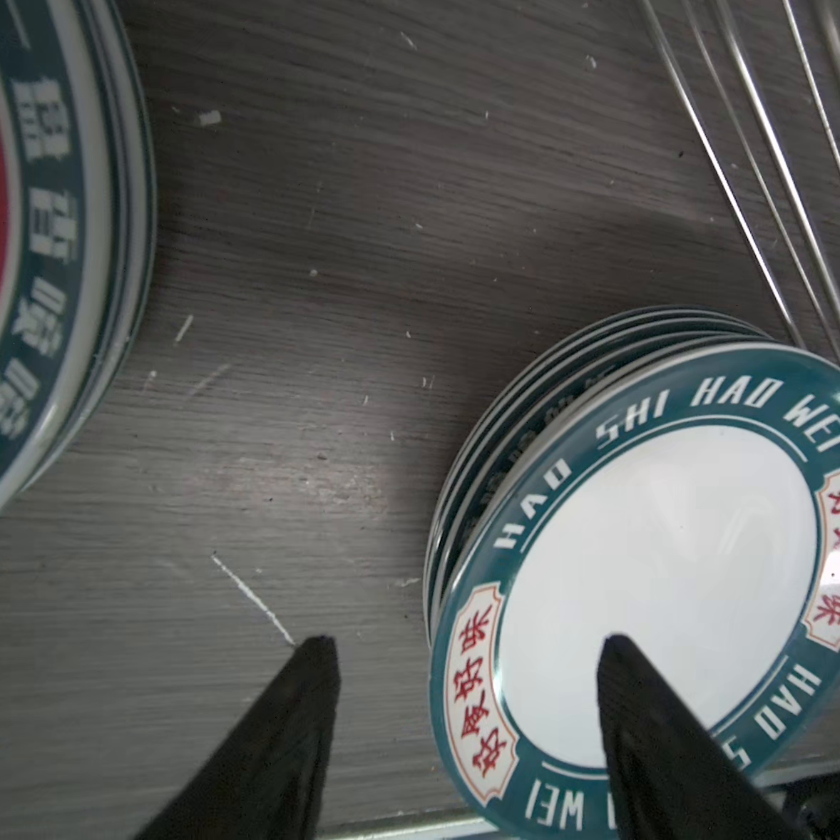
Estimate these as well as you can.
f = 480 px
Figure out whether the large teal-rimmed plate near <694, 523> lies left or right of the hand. Right
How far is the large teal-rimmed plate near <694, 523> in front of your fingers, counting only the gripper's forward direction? 7.4 cm
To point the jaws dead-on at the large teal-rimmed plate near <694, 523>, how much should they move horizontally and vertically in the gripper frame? Right by 8.6 cm and down by 3.1 cm
